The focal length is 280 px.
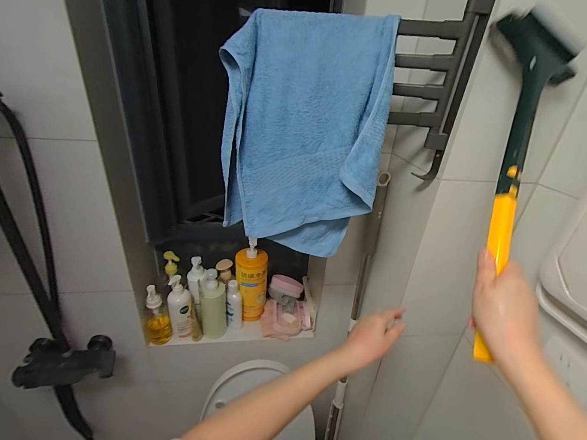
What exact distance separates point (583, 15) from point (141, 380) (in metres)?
1.375

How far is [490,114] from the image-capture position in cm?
44.4

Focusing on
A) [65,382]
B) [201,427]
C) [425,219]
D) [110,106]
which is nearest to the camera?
[201,427]

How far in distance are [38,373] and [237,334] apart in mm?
520

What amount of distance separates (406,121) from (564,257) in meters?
0.324

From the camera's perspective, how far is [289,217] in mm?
470

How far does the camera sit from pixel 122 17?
582 millimetres

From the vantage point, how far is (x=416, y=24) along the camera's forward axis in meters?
0.409

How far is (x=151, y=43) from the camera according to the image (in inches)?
24.97

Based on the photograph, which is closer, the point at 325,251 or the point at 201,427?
the point at 201,427

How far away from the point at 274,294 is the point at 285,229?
547 millimetres

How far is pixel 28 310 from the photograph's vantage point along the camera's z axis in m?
0.748

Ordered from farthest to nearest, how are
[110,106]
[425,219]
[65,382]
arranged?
[65,382], [110,106], [425,219]

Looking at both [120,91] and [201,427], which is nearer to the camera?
[201,427]

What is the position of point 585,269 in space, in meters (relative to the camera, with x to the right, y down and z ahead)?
(0.426, 0.072, 0.411)

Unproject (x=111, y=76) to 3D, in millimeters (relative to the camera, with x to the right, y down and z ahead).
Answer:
(-407, -322, 605)

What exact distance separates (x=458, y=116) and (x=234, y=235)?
85.8cm

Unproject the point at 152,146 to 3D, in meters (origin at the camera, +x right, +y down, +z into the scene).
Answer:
(-0.378, -0.197, 0.729)

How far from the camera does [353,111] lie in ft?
1.416

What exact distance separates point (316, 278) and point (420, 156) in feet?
1.691

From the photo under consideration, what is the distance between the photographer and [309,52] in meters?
0.417

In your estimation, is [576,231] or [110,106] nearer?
[576,231]

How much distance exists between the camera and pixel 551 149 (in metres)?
0.491
